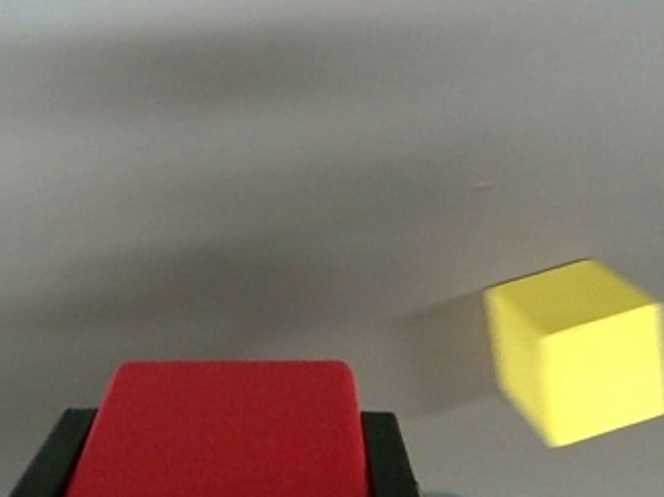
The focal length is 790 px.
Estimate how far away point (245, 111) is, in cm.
30.4
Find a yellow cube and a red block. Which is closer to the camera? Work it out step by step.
Yellow cube: pixel (581, 353), depth ≈ 30.2 cm
Red block: pixel (212, 463), depth ≈ 13.7 cm
Comparison: 13.7 < 30.2
Closer to the camera: red block
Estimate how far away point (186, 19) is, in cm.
29.2
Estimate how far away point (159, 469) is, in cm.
13.5
